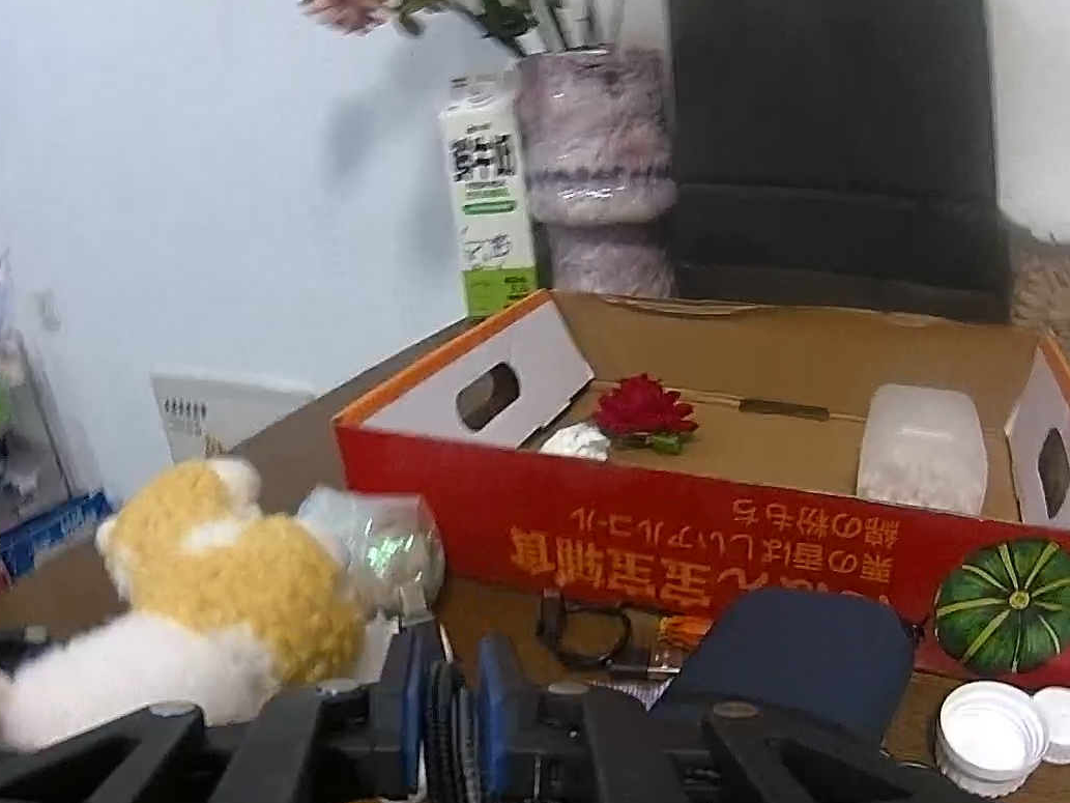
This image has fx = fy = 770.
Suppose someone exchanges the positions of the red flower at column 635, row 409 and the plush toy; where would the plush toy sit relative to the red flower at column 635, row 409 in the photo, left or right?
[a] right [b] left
[a] right

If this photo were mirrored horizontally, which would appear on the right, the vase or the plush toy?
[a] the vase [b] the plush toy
[b] the plush toy

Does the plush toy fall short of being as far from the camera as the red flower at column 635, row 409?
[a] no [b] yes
[b] yes

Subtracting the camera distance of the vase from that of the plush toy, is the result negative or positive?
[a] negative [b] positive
[a] negative

